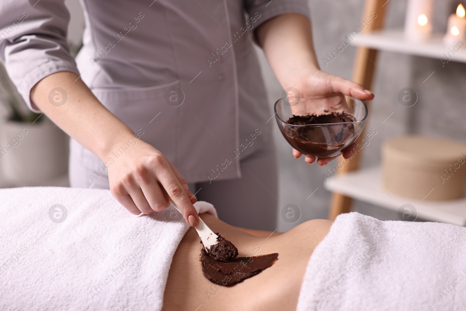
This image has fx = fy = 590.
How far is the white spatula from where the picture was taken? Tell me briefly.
Somewhere near 754 mm.

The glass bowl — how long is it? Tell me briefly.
Around 123 mm long.

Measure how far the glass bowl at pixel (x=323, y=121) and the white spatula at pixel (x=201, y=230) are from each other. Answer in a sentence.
The distance is about 253 mm.

